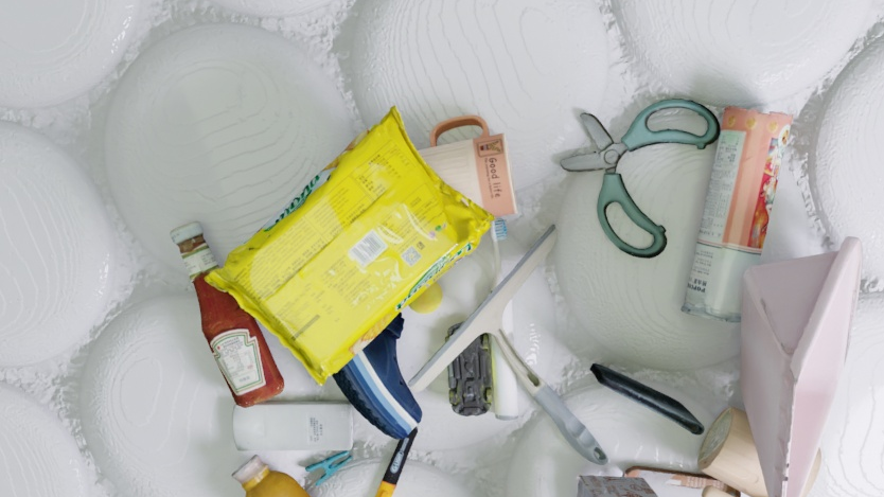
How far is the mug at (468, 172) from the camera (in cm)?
101.0
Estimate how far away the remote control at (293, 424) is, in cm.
109.9
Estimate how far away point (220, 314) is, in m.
1.026
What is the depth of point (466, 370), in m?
1.056
